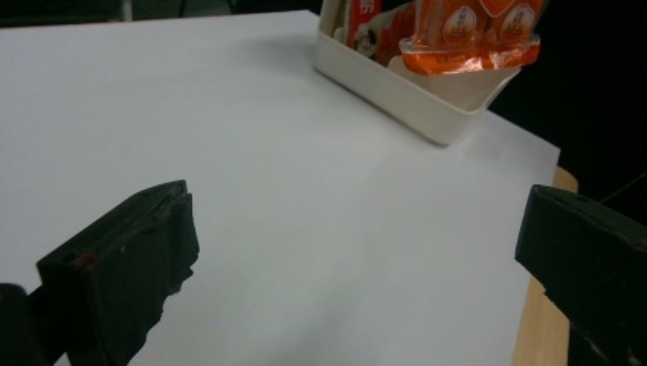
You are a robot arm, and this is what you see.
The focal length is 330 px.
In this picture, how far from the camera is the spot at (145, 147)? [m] 0.251 metres.
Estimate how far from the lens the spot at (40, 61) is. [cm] 28.8 centimetres.
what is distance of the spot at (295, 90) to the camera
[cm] 38.7 centimetres.
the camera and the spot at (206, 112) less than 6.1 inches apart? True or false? False.
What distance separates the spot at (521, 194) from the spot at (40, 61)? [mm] 488 millimetres.
